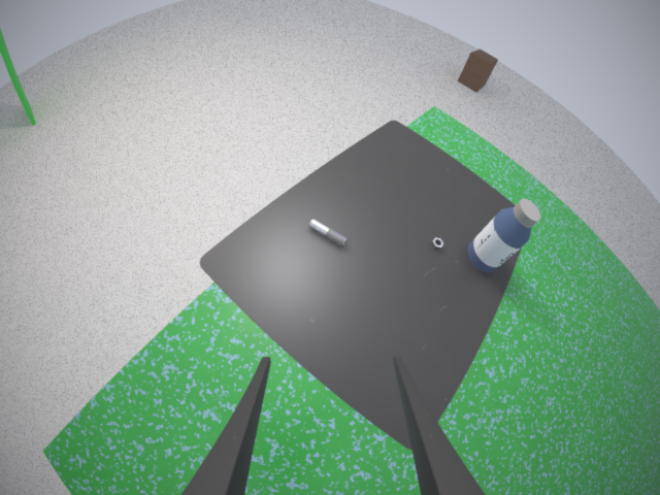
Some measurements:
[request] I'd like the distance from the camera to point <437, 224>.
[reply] About 372 mm
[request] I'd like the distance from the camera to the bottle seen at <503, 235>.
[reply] About 292 mm
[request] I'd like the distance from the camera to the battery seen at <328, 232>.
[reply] About 325 mm
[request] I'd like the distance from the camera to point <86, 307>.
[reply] About 875 mm
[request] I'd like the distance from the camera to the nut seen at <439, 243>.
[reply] About 352 mm
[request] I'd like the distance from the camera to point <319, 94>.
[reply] About 1783 mm
